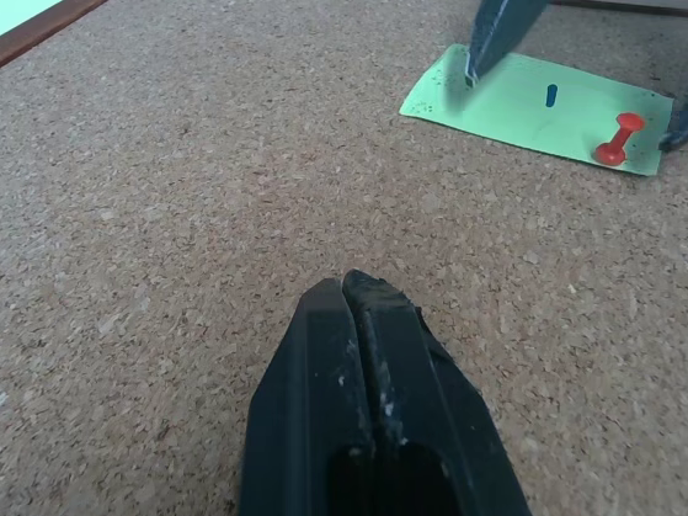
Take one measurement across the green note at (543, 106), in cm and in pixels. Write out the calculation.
True size ≈ 7.5 cm
Edges: (422, 76), (661, 136)
Size in the image = √((661 - 422)² + (136 - 76)²) = 246 px
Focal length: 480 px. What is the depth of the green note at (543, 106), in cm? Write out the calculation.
Distance = focal length · true size / size in the image = 480 · 7.5 / 246 = 14.6 cm
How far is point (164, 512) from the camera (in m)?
0.082
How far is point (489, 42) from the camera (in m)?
0.140
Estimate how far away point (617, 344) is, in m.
0.098
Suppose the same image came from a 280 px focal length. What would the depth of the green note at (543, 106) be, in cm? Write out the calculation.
Distance = focal length · true size / size in the image = 280 · 7.5 / 246 = 8.5 cm
